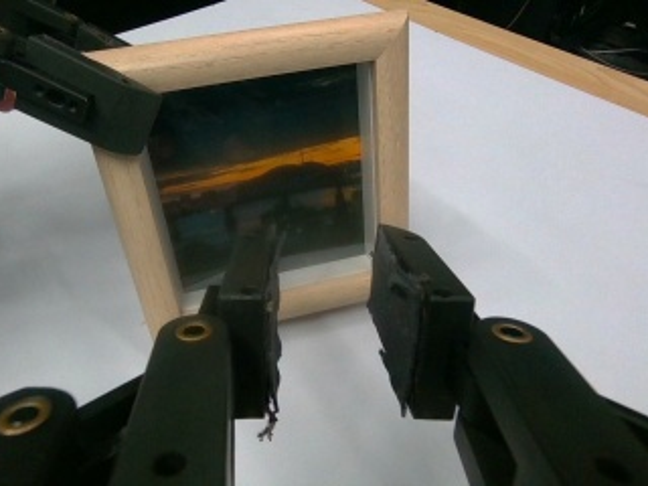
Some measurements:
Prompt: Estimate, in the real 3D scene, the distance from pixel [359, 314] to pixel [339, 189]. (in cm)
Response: 6.5

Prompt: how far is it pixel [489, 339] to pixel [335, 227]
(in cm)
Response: 12.6

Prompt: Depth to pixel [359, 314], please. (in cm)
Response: 21.4

